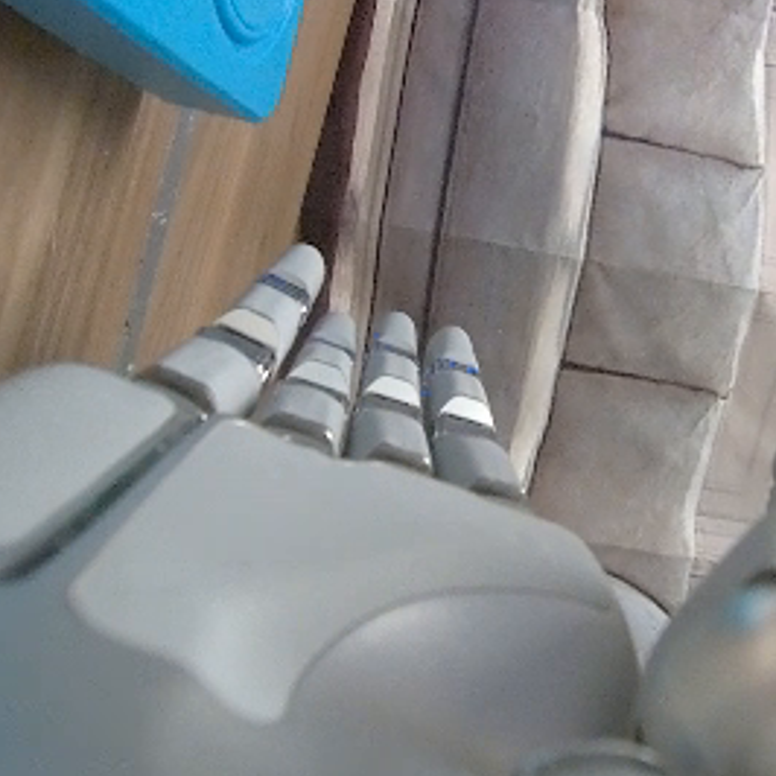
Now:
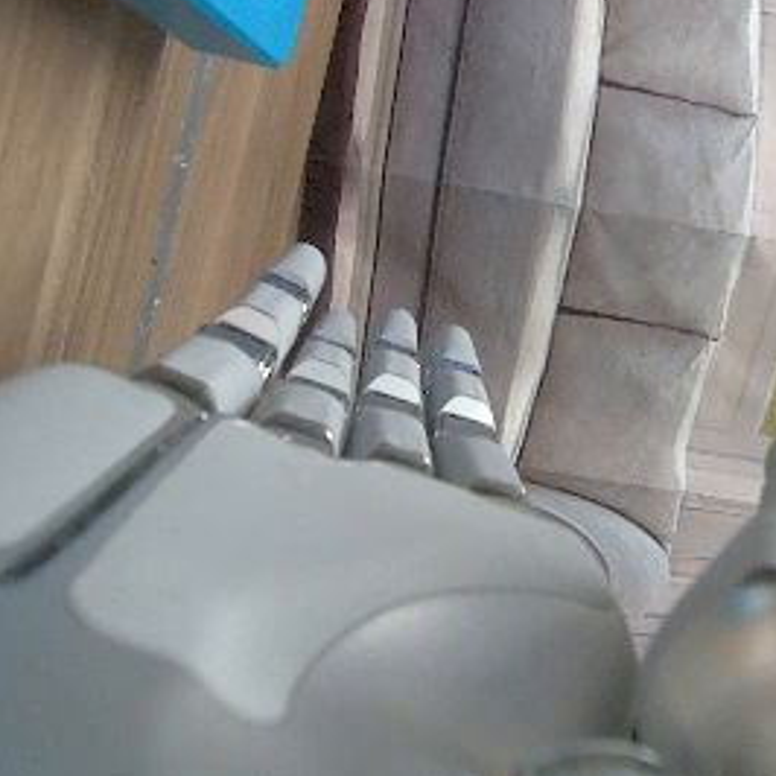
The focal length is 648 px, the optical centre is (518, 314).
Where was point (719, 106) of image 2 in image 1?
[724, 158]
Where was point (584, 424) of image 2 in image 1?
[589, 485]
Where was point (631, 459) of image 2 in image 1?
[638, 522]
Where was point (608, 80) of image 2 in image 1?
[611, 131]
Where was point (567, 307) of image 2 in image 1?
[569, 362]
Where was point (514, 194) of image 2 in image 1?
[516, 245]
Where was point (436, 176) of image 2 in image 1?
[435, 227]
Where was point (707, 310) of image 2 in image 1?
[715, 367]
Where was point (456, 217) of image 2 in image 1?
[455, 270]
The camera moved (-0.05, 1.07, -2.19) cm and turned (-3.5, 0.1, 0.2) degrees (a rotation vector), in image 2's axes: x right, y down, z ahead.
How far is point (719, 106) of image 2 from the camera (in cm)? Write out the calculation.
In image 1: (724, 158)
Lens distortion: small, but non-square pixels can throw off triangulation
Depth ≈ 58.5 cm
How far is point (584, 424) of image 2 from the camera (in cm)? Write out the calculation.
In image 1: (589, 485)
Lens distortion: small, but non-square pixels can throw off triangulation
Depth ≈ 62.3 cm
